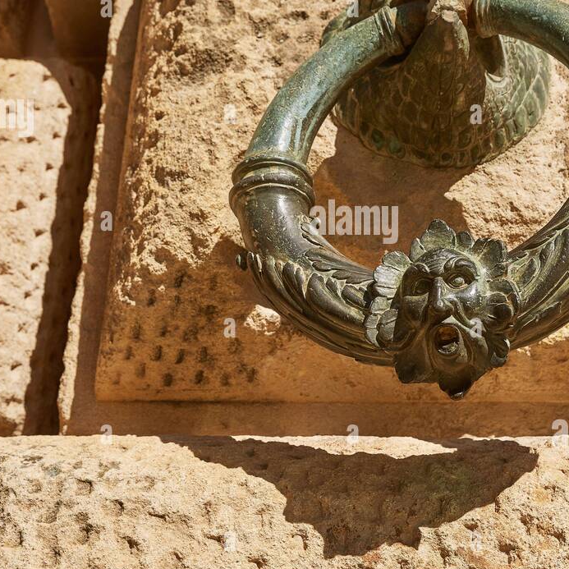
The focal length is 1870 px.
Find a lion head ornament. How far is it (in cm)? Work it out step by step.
Pixel: (443, 309)
Edge pixels: (433, 382), (454, 232)
Apparent span = √((454 − 433)² + (382 − 232)²) = 151 px
Physical span ≈ 11.6 cm
Depth = focal length × physical span / apparent span = 1870 × 11.6 / 151 = 143.7 cm
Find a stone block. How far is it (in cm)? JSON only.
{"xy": [271, 39], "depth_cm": 186.2}
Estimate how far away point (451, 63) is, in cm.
168.3
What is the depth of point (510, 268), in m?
1.449
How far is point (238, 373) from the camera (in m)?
1.761
